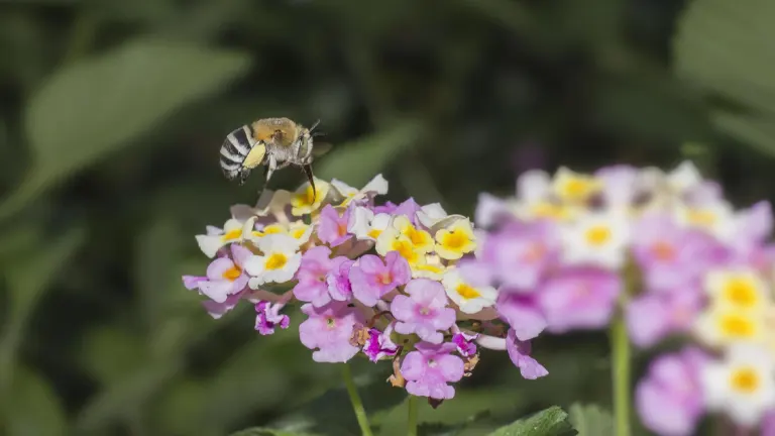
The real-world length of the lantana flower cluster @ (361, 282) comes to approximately 0.04 m.
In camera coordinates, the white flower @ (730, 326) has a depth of 0.16 m.
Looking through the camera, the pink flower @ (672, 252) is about 0.17 m away.
